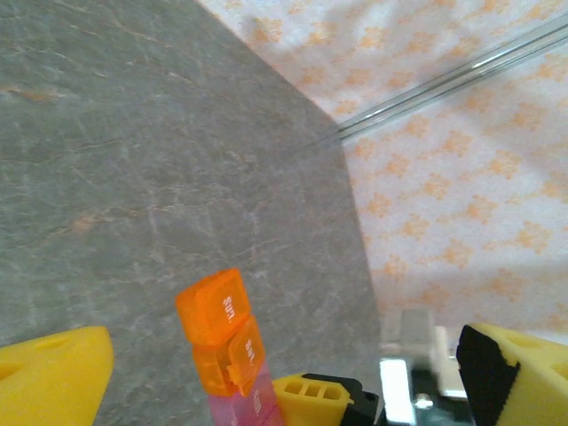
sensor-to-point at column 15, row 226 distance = 21.9 cm.
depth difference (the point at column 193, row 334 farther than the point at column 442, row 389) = 3.6 cm.
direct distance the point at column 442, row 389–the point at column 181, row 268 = 23.8 cm.
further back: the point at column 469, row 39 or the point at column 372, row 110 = The point at column 372, row 110.
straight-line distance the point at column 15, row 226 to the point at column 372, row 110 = 72.6 cm.
